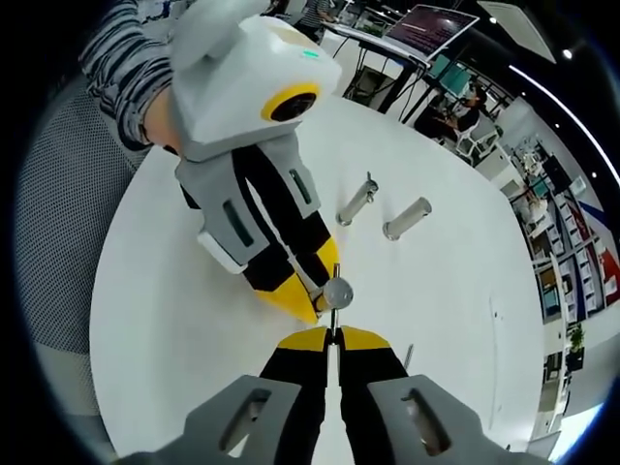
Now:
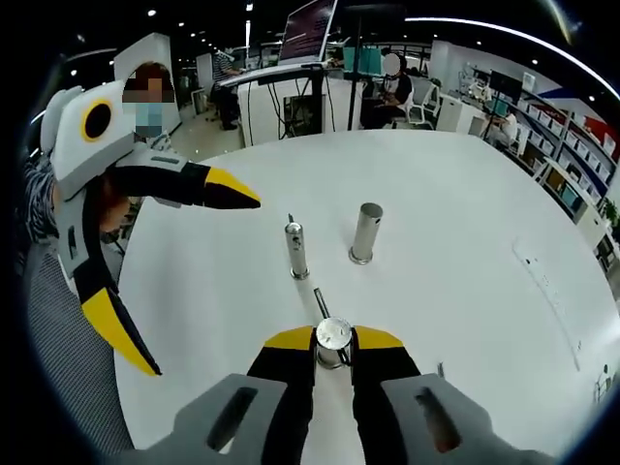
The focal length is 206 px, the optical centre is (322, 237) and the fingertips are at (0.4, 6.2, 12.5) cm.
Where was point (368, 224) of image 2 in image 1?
[416, 213]
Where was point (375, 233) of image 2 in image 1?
[415, 223]
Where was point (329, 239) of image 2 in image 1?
[373, 207]
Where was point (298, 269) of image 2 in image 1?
[347, 216]
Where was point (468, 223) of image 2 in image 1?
[470, 259]
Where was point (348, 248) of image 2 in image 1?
[384, 221]
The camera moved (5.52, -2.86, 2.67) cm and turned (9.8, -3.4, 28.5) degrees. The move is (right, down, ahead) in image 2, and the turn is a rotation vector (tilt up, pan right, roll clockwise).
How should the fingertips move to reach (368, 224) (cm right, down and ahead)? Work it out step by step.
Same point in image 1: (416, 213)
Lens distortion: too large to triangulate
Depth by eye ~ 17.0 cm
Right of the camera = (x - centre x) * depth / focal length = (368 - 322) * 17.0 / 206 = 3.8 cm
Down from the camera = (y - centre y) * depth / focal length = (224 - 237) * 17.0 / 206 = -1.1 cm
Offset = (right, down, depth) - fingertips = (3.8, -1.1, 17.0) - (0.4, 6.2, 12.5) = (3.4, -7.3, 4.5) cm
Between the fingers? no
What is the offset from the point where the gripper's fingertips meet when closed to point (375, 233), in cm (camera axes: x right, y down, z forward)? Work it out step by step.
Same point in image 1: (415, 223)
Lens distortion: too large to triangulate
Depth by eye ~ 18.0 cm
Right of the camera = (x - centre x) * depth / focal length = (375 - 322) * 18.0 / 206 = 4.6 cm
Down from the camera = (y - centre y) * depth / focal length = (233 - 237) * 18.0 / 206 = -0.3 cm
Offset = (right, down, depth) - fingertips = (4.6, -0.3, 18.0) - (0.4, 6.2, 12.5) = (4.2, -6.5, 5.5) cm
Between the fingers? no
